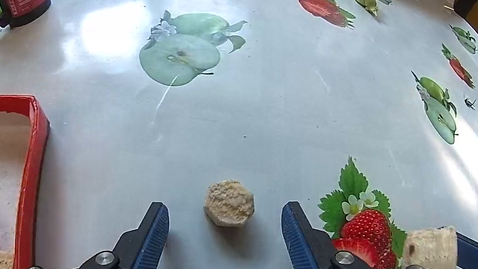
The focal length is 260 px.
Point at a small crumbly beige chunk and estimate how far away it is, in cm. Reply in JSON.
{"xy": [229, 201], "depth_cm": 12.2}
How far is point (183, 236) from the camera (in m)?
0.127
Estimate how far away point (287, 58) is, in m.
0.203
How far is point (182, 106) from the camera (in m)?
0.167
